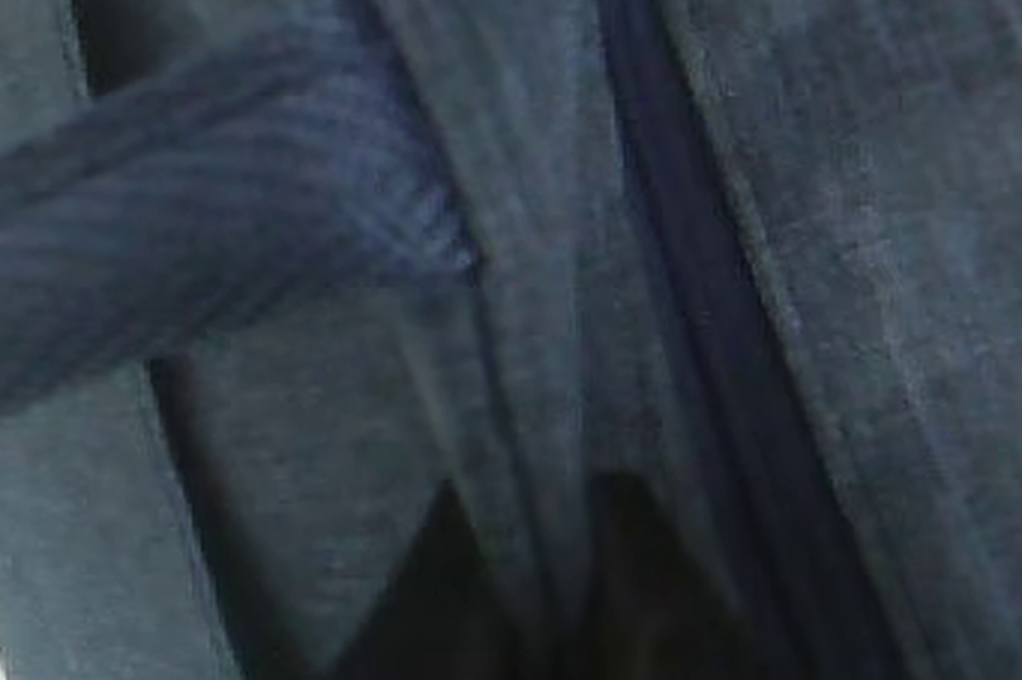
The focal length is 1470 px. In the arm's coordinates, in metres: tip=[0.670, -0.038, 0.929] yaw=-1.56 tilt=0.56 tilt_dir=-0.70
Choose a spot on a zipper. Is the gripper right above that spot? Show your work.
Zipper: at (684, 274)
Spot straight below the gripper: (210, 403)
Offset right in the picture ≈ 0.004 m
Offset up in the picture ≈ 0.025 m
Picture right, in the arm's axes = (cos(yaw), sin(yaw)) = (cos(-1.56), sin(-1.56)) = (0.011, -1.000)
Picture up, in the arm's axes = (-sin(yaw), cos(yaw)) = (1.000, 0.011)
Move = offset right × picture right + offset up × picture up = 0.004 × (0.011, -1.000) + 0.025 × (1.000, 0.011) = (0.025, -0.004) m
Goal = tip + move = (0.670, -0.038) + (0.025, -0.004) = (0.695, -0.042) m
Distance to move = √(0.025² + (-0.004)²) = 0.025 m
Lined up (within 0.02 m)? 0.025 ≥ 0.02, so no
